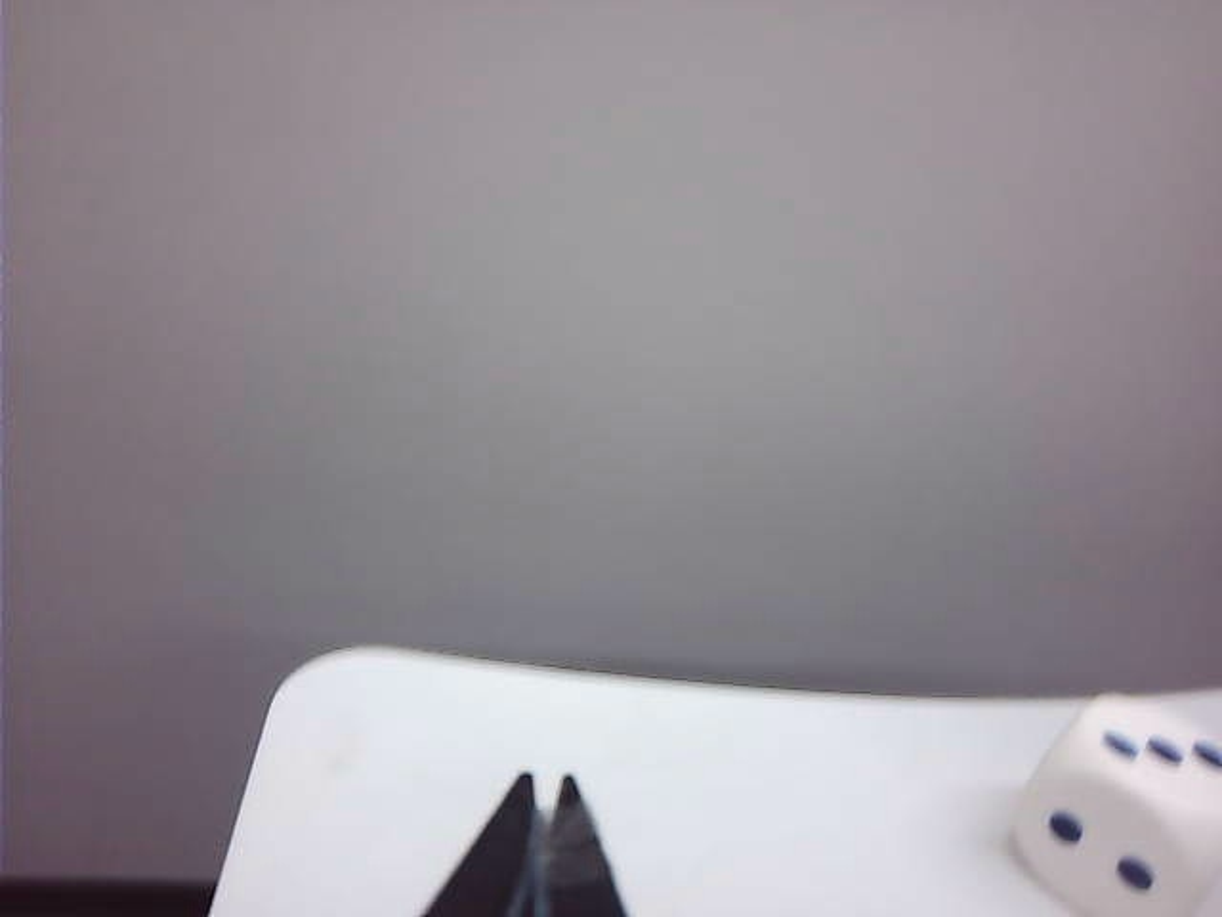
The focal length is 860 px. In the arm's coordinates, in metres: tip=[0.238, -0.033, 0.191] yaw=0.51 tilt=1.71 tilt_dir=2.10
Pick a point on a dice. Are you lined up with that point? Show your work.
Dice: pixel (1117, 822)
Spot straight below the gripper: below the image
Error right in the image ≈ 0.257 m
Error up in the image ≈ 0.238 m
Image right, in the arm's axes = (cos(yaw), sin(yaw)) = (cos(0.51), sin(0.51)) = (0.873, 0.488)
Image up, in the arm's axes = (-sin(yaw), cos(yaw)) = (-0.488, 0.873)
Move = error right * image right + error up * image up = 0.257 * (0.873, 0.488) + 0.238 * (-0.488, 0.873) = (0.108, 0.333) m
Target = tip + move = (0.238, -0.033) + (0.108, 0.333) = (0.346, 0.300) m
Length of the move = sqrt(0.108^2 + 0.333^2) = 0.350 m
Lined up (within 0.02 m)? 0.350 >= 0.02, so no
